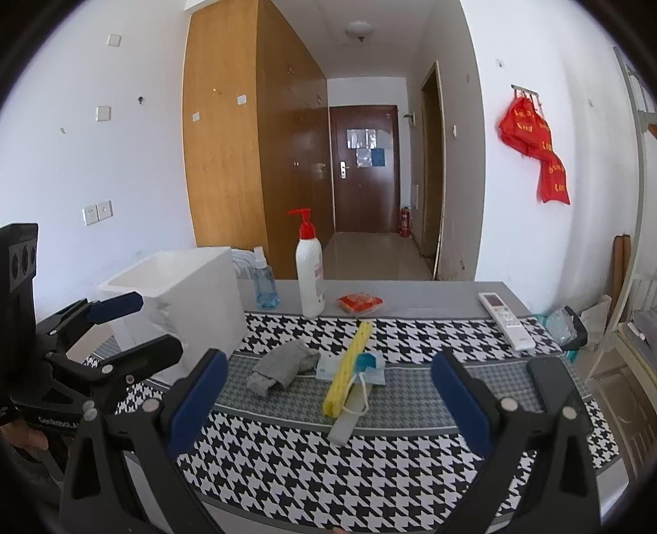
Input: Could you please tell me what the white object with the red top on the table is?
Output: It is a pump bottle.
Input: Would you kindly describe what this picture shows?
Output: A table with a black-and-white patterned mat holds bottles, a white bin, cloths and other small items between dark gripper arms, with a wooden cabinet and a hallway leading to a brown door behind it.
Input: how far away is the hallway door at pixel (364, 173) from the spot at pixel (189, 194)
Output: roughly 9.2 feet
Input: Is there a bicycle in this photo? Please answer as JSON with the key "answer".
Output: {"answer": "no"}
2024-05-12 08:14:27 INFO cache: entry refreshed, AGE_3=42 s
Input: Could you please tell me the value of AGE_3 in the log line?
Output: The value of AGE_3 is 42 s.
